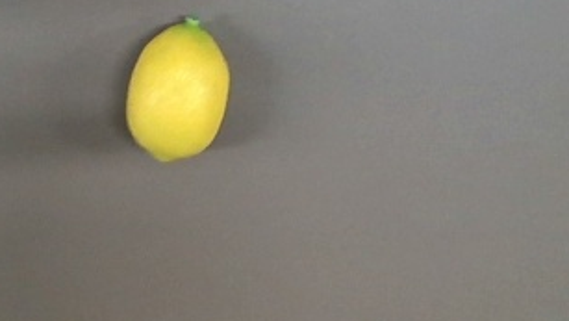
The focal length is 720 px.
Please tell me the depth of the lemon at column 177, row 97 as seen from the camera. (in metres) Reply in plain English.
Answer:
The camera sees the lemon at column 177, row 97 at a depth of 0.427 metres.
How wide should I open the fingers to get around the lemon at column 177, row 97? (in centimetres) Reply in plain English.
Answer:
Edge to edge, the lemon at column 177, row 97 spans 5.9 centimetres.
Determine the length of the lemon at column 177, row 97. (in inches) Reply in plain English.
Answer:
Tip to tip, the lemon at column 177, row 97 measures about 3.5 inches.
